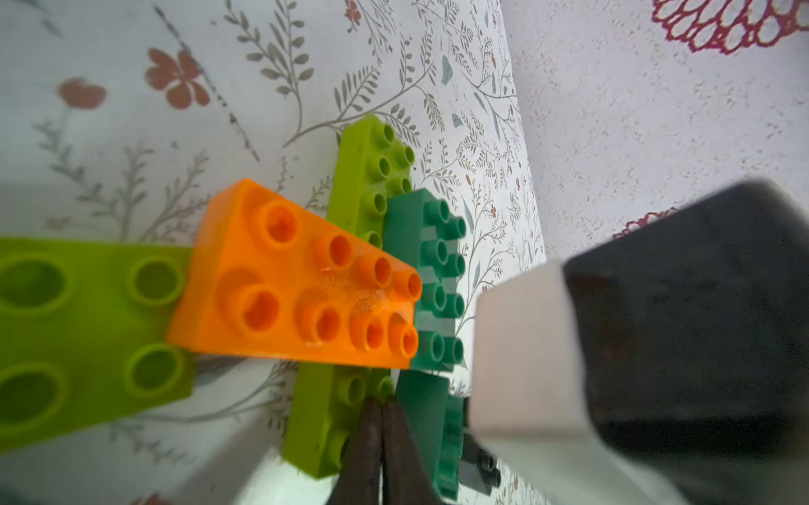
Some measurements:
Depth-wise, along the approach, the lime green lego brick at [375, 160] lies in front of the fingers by 5 centimetres.
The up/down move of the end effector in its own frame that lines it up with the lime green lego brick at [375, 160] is 7 centimetres up.
